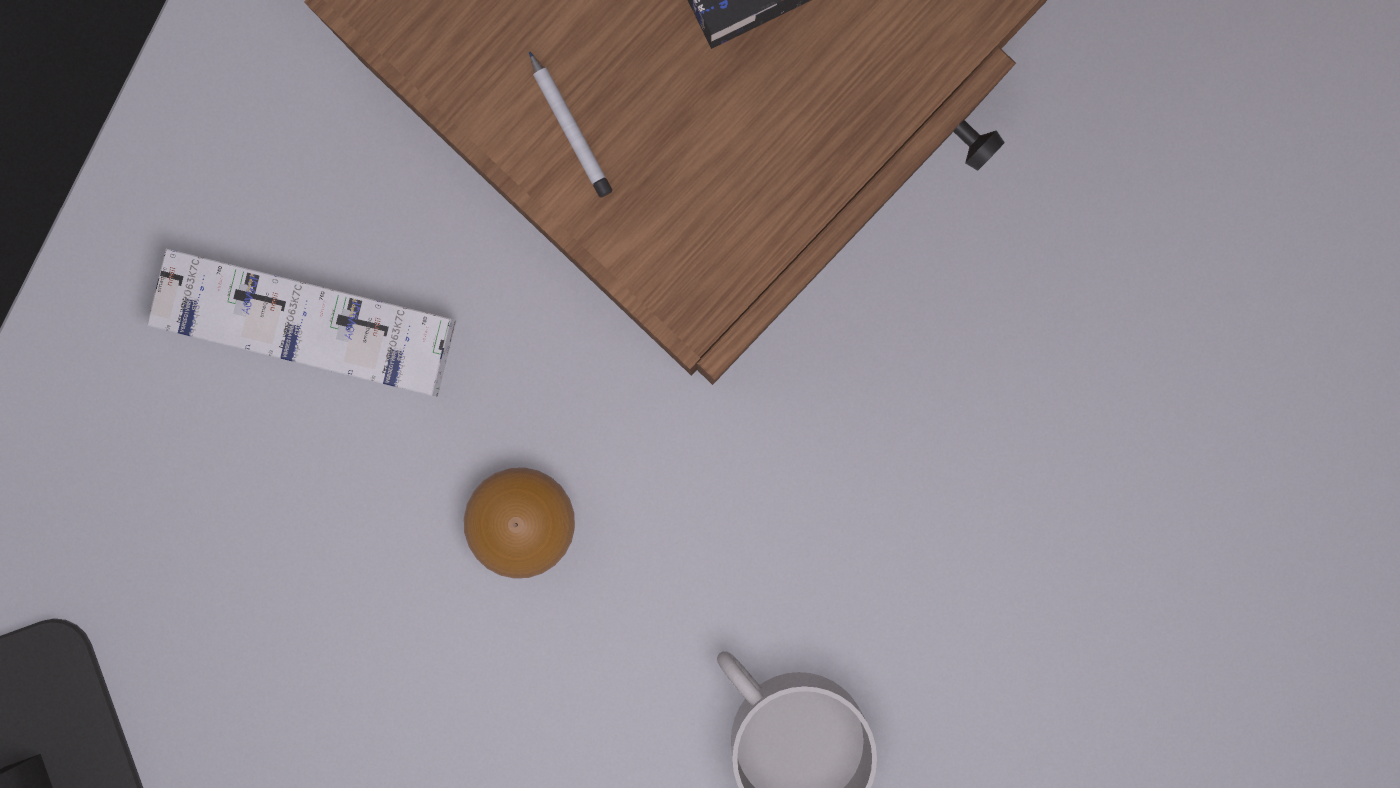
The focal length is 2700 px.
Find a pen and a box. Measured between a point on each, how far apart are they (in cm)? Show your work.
Pen: pixel (570, 128), depth ~ 152.1 cm
Box: pixel (301, 322), depth ~ 176.0 cm
Gap in the image plane ~ 21.3 cm
Depth gap = 176.0 - 152.1 = 23.9 cm
Straight-line distance = sqrt(gap in the image plane**2 + depth gap**2) = sqrt(21.3**2 + 23.9**2) = 32.0 cm
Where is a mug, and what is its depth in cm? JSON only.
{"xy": [798, 732], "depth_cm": 179.4}
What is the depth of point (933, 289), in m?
1.800
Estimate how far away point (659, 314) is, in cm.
152.9
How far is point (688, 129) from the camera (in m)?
1.529
